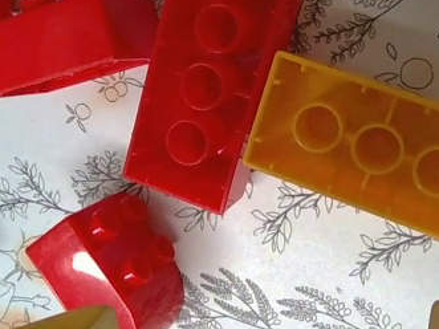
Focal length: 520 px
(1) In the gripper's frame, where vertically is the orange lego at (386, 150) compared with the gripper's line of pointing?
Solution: 0.011 meters up.
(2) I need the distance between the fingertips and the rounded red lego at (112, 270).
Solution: 0.069 meters.
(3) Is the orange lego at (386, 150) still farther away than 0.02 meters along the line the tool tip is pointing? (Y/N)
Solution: Y.
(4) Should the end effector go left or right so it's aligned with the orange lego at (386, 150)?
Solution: Right.
